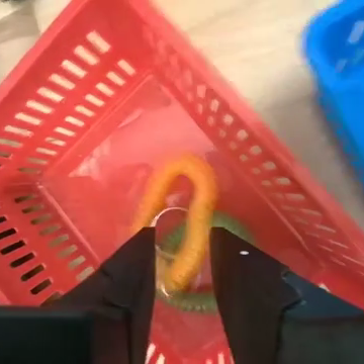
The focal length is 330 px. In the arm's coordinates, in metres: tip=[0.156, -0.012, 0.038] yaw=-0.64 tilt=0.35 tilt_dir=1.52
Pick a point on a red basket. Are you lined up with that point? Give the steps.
Red basket: at (28, 172)
Where the gripper would land: (190, 224)
Offset right in the picture: about -0.083 m
Offset up in the picture: about 0.023 m
Picture right, in the arm's axes = (cos(yaw), sin(yaw)) = (cos(-0.64), sin(-0.64)) = (0.802, -0.597)
Picture up, in the arm's axes = (-sin(yaw), cos(yaw)) = (0.597, 0.802)
Move = offset right * picture right + offset up * picture up = -0.083 * (0.802, -0.597) + 0.023 * (0.597, 0.802) = (-0.053, 0.068) m
Goal = tip + move = (0.156, -0.012) + (-0.053, 0.068) = (0.103, 0.056) m
Distance to move = sqrt((-0.053)^2 + 0.068^2) = 0.086 m
Lined up (within 0.02 m)? 0.086 >= 0.02, so no
